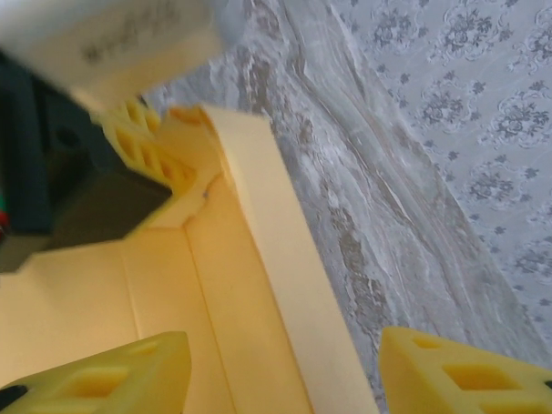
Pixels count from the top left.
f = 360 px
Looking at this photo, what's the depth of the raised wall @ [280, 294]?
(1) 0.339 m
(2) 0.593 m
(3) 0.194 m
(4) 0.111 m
4
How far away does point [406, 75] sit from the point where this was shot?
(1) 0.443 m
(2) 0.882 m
1
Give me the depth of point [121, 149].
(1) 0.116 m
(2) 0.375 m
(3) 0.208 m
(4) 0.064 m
1
